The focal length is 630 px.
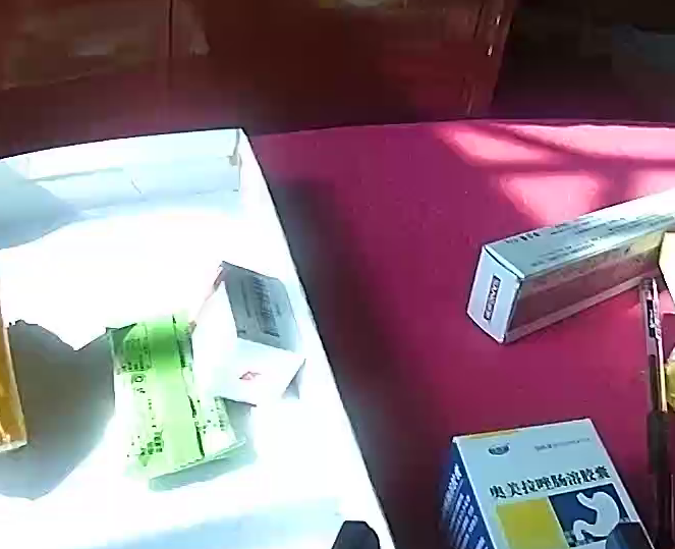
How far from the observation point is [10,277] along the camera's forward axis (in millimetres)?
315

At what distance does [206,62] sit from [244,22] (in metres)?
0.038

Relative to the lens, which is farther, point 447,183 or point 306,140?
point 306,140

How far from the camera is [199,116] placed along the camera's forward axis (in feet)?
1.455

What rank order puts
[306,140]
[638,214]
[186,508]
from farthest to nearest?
[306,140] > [638,214] > [186,508]

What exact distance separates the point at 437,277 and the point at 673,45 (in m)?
1.994

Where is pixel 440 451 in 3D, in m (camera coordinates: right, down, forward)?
(0.041, 0.072, 0.245)

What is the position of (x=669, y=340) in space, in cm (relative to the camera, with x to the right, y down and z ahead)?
(17.9, 3.3, 30.5)

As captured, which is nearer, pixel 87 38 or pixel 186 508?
pixel 186 508

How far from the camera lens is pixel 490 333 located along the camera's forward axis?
300 mm

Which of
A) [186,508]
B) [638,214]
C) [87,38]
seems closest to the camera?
[186,508]

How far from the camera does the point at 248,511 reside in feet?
0.714

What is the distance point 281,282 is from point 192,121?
222 millimetres

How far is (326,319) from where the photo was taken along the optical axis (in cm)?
30.6

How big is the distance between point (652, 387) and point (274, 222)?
0.629 ft

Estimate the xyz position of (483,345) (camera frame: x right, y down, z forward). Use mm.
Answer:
(70, 34, 296)

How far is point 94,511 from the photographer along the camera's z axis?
0.696 feet

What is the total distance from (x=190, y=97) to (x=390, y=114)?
16.0cm

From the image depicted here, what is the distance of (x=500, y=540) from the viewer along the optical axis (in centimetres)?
16.1

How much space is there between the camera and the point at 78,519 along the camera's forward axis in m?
0.209

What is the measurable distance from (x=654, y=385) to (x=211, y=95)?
0.348 metres

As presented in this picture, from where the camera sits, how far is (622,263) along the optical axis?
0.315 meters

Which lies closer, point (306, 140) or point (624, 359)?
point (624, 359)
